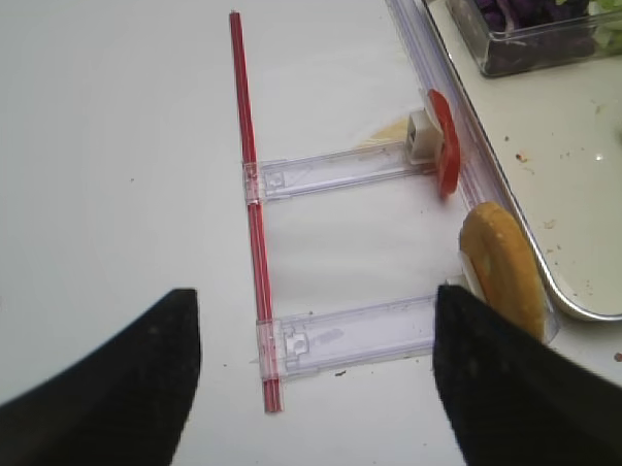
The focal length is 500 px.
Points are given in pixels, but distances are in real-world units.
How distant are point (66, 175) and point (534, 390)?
16.34 inches

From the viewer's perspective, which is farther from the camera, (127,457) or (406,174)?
(406,174)

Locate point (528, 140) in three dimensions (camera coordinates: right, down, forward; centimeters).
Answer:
(16.8, -7.1, 38.8)

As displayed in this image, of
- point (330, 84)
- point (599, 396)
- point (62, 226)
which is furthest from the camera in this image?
point (330, 84)

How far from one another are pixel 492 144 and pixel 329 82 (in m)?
0.152

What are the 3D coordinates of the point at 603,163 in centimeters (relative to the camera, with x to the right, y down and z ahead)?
(21.6, -5.1, 37.2)

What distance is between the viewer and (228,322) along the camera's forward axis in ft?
1.110

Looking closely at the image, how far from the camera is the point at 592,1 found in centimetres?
41.5

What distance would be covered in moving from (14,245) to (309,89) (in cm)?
26.6

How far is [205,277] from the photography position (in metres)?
0.355

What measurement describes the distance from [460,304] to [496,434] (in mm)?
26

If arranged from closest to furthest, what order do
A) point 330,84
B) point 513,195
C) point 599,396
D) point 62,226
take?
point 599,396 → point 513,195 → point 62,226 → point 330,84

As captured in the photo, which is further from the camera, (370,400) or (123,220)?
(123,220)

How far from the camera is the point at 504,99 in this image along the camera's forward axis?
413mm

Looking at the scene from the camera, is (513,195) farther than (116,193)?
No

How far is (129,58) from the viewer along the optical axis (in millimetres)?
478

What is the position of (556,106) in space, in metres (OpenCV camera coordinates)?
(0.197, -0.102, 0.403)

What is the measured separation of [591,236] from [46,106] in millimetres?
456

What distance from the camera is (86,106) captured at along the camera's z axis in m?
0.450

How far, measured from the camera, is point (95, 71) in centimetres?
47.2

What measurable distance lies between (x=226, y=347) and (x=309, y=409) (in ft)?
0.217

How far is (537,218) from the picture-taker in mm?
354

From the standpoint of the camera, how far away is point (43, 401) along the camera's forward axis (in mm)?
72
